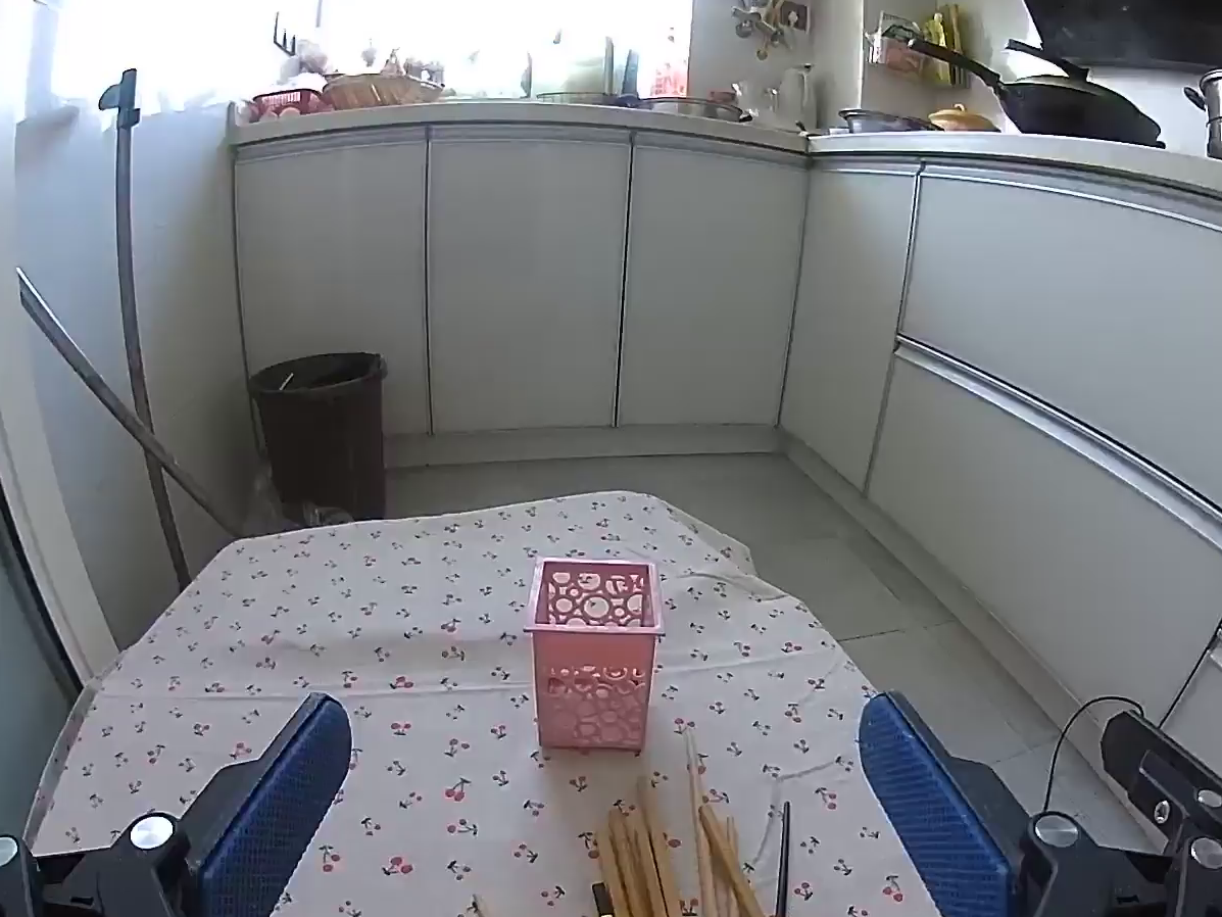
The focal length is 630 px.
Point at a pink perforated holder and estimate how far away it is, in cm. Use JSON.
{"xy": [605, 690], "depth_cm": 37.2}
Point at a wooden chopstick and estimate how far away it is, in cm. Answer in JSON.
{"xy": [719, 842], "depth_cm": 32.8}
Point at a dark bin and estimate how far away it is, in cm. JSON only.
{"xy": [315, 404], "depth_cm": 95.0}
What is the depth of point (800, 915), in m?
0.287
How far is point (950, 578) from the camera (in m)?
0.974
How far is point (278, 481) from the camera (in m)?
1.035
